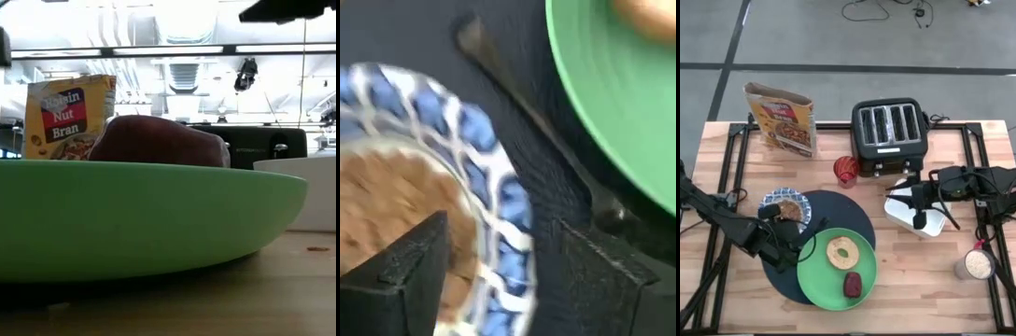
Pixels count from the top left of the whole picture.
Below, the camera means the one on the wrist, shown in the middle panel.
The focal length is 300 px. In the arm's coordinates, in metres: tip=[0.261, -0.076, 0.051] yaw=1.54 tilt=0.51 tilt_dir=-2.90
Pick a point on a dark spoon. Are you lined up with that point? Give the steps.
Dark spoon: at (606, 206)
Spot straight below the gripper: (502, 222)
Gap right in the picture ≈ 0.051 m
Gap up in the picture ≈ 0.008 m
Picture right, in the arm's axes = (cos(yaw), sin(yaw)) = (cos(1.54), sin(1.54)) = (0.031, 1.000)
Picture up, in the arm's axes = (-sin(yaw), cos(yaw)) = (-1.000, 0.031)
Move = gap right × picture right + gap up × picture up = 0.051 × (0.031, 1.000) + 0.008 × (-1.000, 0.031) = (-0.006, 0.051) m
Target = tip + move = (0.261, -0.076) + (-0.006, 0.051) = (0.255, -0.025) m
Length of the move = √((-0.006)² + 0.051²) = 0.051 m
Lined up (within 0.02 m)? 0.051 ≥ 0.02, so no
